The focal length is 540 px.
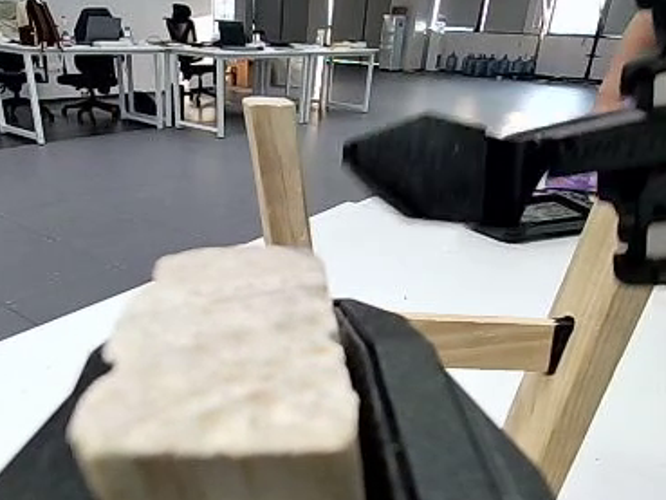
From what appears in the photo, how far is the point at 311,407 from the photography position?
0.056 meters

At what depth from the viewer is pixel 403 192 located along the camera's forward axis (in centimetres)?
16.8

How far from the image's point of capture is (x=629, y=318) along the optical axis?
22.7 centimetres

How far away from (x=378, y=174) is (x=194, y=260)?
9.3 cm

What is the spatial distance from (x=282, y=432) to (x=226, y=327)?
0.019m

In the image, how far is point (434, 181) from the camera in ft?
0.555

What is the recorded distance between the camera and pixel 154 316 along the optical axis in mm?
70

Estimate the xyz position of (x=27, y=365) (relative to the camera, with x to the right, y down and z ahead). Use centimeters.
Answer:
(-25.0, 9.4, 42.8)

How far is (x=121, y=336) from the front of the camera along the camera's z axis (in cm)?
6.6

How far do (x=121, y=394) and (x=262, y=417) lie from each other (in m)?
0.016

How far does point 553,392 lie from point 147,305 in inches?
8.27

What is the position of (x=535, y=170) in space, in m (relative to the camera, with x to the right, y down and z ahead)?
(0.062, -0.024, 0.175)

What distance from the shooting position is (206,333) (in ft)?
0.219

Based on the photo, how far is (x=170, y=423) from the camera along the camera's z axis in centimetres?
5.4

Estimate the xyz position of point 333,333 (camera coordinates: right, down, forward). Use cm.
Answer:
(0.0, 1.0, 6.7)

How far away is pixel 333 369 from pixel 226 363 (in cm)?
1.2

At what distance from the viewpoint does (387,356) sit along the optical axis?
0.227 feet
